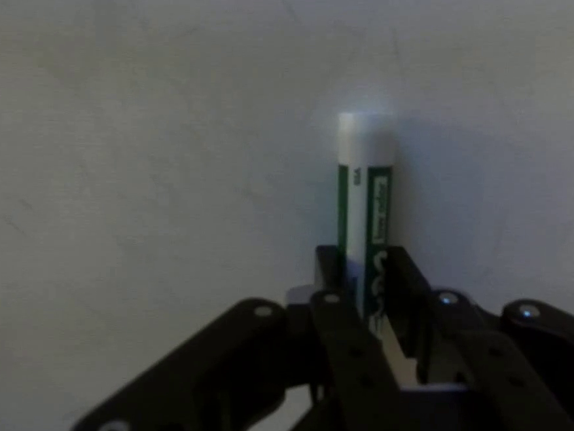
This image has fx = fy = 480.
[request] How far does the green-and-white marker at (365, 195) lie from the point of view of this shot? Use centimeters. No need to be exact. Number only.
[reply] 15
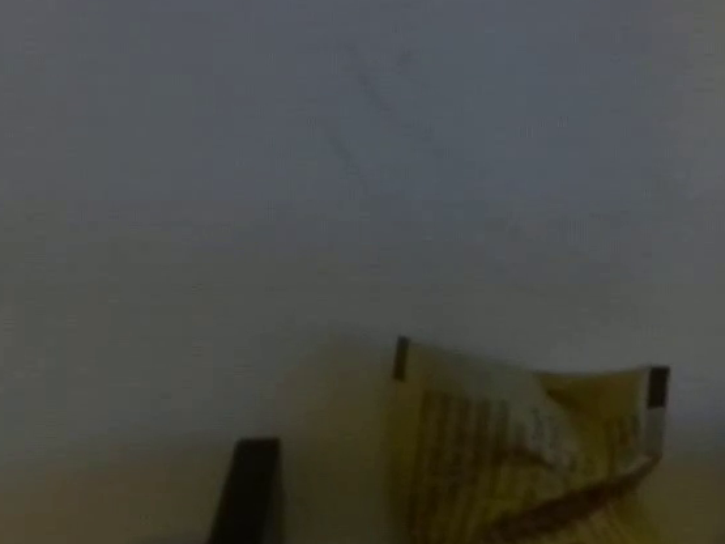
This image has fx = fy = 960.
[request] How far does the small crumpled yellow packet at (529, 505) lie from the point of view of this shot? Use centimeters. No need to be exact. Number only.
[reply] 15
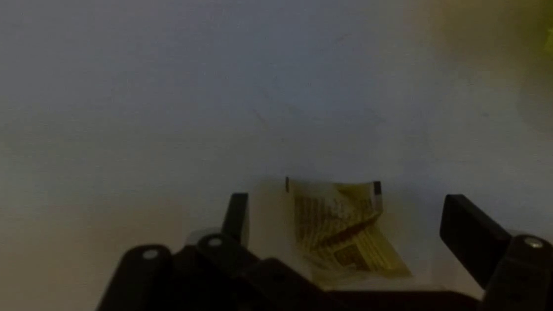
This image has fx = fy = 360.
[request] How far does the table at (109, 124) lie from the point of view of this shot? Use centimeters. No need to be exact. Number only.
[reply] 17
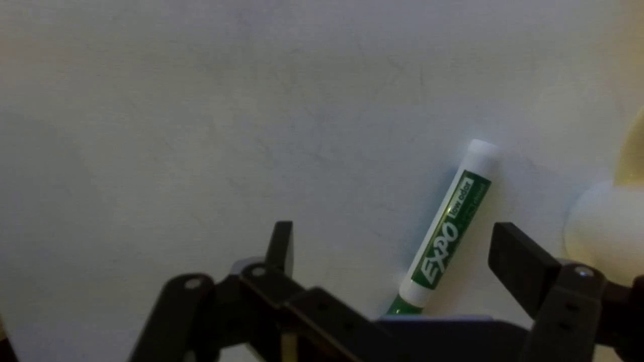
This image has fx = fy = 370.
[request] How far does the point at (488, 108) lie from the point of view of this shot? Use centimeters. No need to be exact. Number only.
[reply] 20
